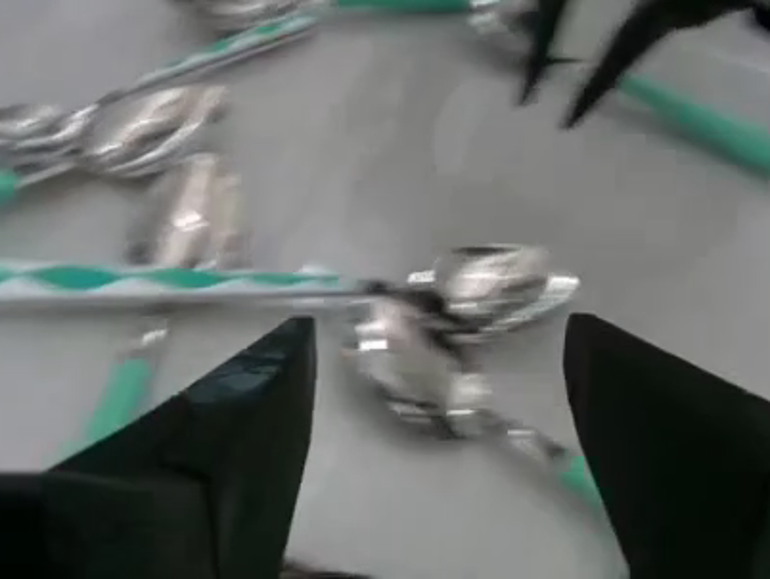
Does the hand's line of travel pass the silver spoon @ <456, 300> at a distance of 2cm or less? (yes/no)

no

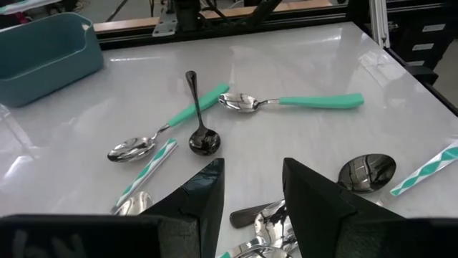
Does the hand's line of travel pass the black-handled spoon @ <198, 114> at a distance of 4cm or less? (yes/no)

no

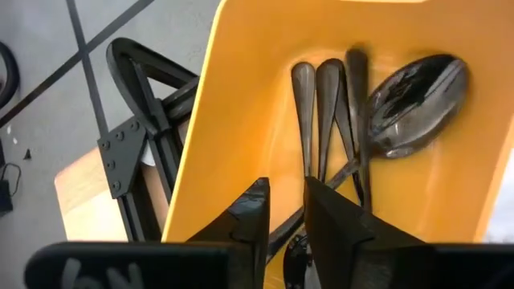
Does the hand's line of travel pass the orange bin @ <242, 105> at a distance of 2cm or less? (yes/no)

no

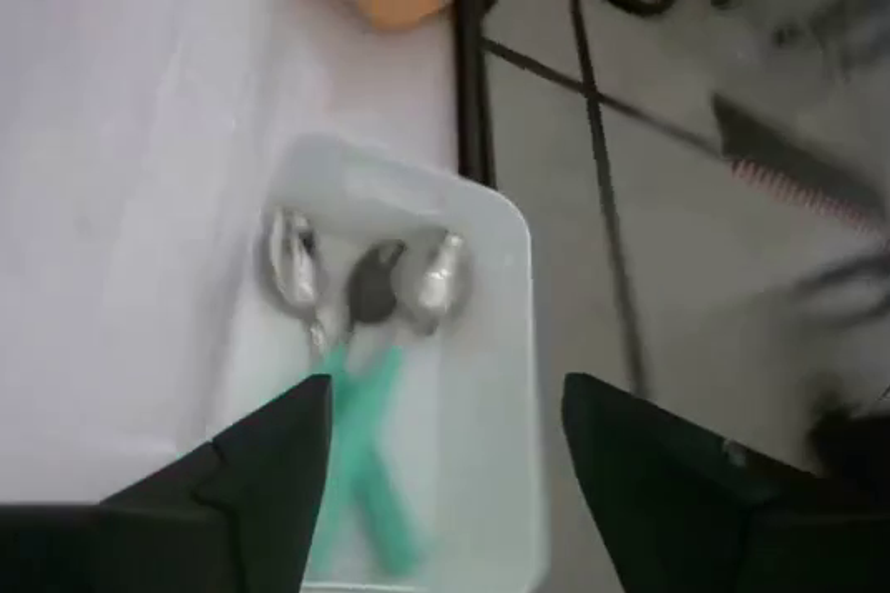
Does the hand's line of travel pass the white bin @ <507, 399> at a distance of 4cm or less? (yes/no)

no

